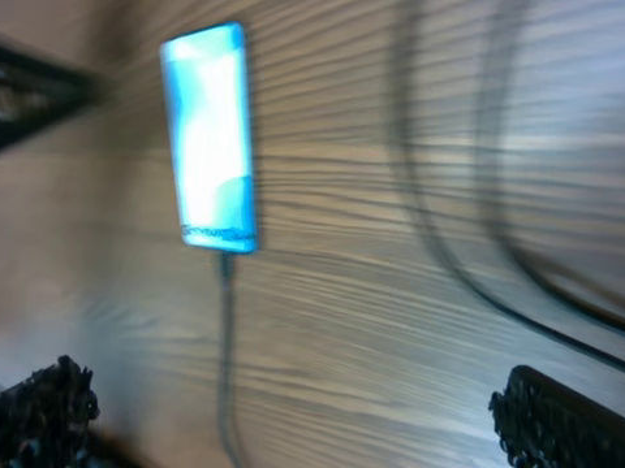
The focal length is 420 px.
Relative to the jaws, the side-to-side position of the slim smartphone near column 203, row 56 is 7.0 cm left.
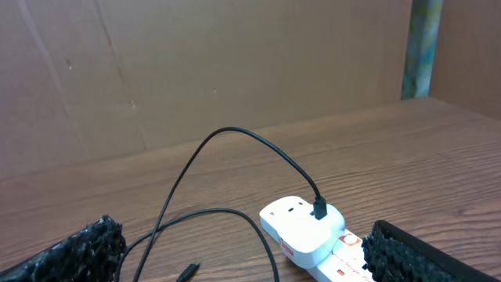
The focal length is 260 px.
Relative to the jaws, the side-to-side position of the white adapter near column 307, row 235 is 5.7 cm right.
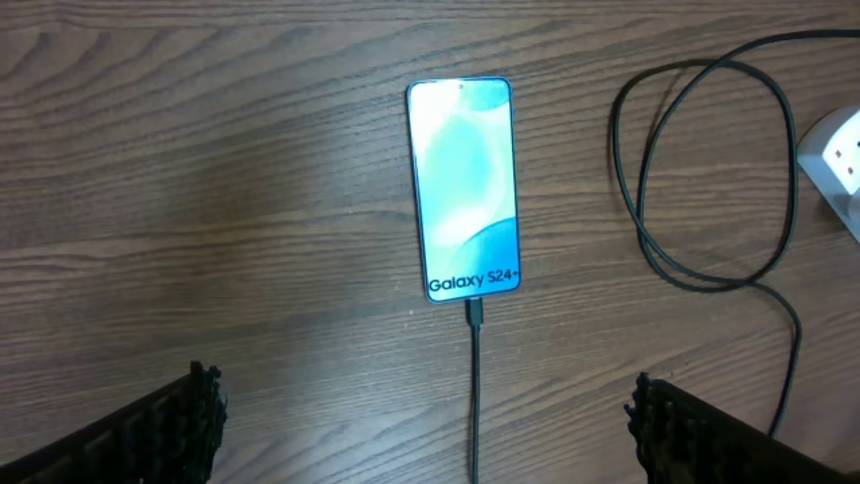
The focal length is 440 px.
Relative to the jaws, the side-to-side position of the white adapter is 33.6 cm right.
